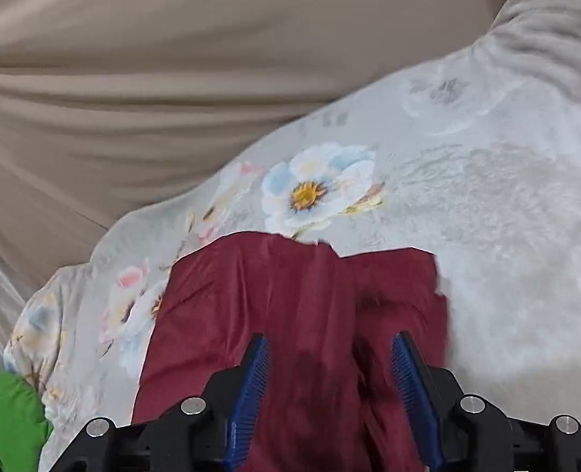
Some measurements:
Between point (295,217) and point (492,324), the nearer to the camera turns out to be point (492,324).
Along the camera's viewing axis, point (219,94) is 19.9 inches out.
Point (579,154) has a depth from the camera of 8.2 inches.
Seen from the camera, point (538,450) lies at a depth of 2.0 inches.
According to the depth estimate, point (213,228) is 20.4 inches from the camera.
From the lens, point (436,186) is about 12.1 inches away.
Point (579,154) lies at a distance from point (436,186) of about 6.0 inches.
